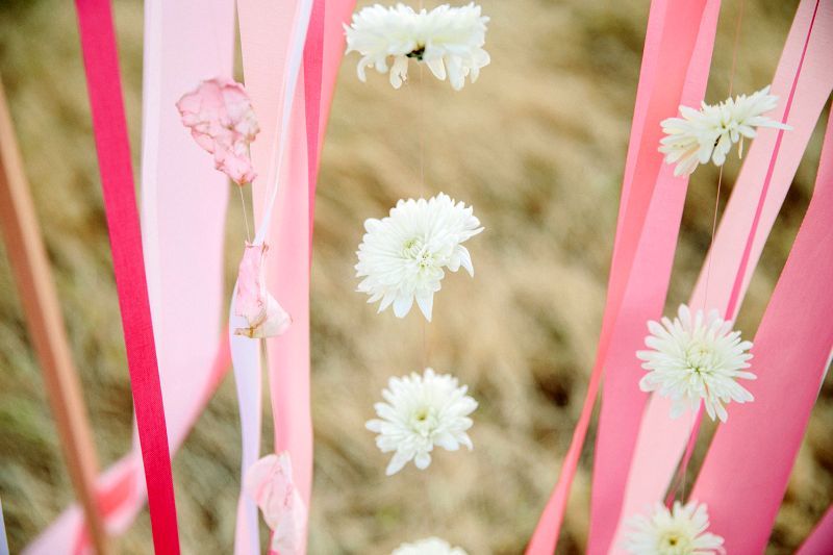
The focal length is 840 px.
<question>The white chrysanthemum flower at (414, 252) — real length? Answer in millimeters.</question>
<answer>70 mm</answer>
<question>Please report the distance between the lens and the white chrysanthemum flower at (414, 252). Answer in millimeters.</question>
<answer>432 mm</answer>
